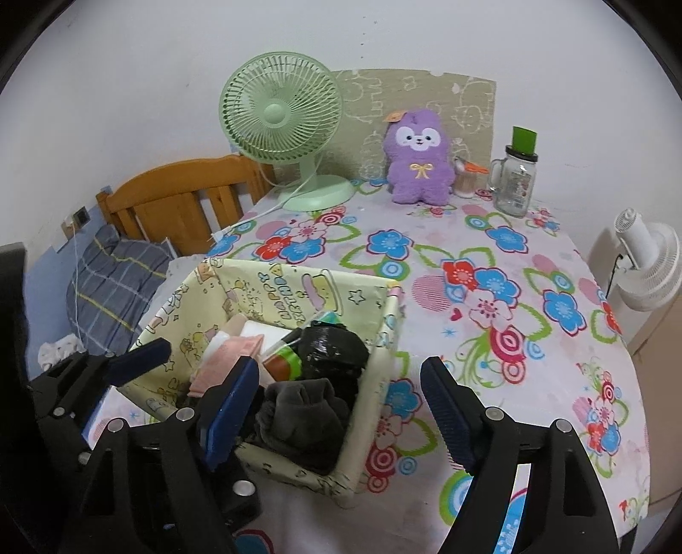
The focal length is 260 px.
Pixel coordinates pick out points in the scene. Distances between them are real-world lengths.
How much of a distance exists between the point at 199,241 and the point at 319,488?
0.943m

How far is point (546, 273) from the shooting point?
315 millimetres

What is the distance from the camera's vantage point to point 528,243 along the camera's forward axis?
0.371 metres

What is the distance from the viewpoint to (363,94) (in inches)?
18.51

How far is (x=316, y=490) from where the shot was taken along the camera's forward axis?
0.098 m

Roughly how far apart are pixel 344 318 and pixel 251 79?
1.320ft

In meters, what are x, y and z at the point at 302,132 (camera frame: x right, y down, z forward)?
(-0.059, -0.264, 0.375)

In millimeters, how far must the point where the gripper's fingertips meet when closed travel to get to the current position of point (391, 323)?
54

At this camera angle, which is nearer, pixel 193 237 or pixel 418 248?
pixel 418 248

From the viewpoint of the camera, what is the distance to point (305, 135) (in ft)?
1.242

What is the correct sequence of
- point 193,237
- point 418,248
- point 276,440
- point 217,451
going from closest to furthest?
point 217,451 < point 276,440 < point 418,248 < point 193,237

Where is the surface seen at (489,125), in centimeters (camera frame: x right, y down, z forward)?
(34.6, -38.3, 44.1)

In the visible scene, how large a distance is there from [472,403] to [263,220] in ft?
1.665

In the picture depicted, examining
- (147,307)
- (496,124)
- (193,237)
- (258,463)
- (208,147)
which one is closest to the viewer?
(258,463)

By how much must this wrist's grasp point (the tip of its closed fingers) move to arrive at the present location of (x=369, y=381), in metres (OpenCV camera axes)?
(0.016, 0.013, 0.011)

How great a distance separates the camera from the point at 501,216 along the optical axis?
44.5cm

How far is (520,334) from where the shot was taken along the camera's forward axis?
0.250 meters

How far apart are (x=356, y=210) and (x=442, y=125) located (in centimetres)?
30.0

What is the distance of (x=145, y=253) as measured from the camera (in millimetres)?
779

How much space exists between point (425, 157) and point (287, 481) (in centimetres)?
52.7

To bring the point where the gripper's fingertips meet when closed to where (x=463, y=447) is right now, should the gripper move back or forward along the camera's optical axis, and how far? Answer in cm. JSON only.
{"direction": "back", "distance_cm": 6.2}

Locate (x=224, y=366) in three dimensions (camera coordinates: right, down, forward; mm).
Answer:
(-95, 62, 198)

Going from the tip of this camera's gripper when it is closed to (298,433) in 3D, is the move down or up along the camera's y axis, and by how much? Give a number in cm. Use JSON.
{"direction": "down", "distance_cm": 4.2}

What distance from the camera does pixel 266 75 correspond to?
29.9 centimetres

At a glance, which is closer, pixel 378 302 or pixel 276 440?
pixel 276 440

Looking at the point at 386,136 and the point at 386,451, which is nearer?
the point at 386,451

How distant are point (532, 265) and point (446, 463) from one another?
12.90 inches
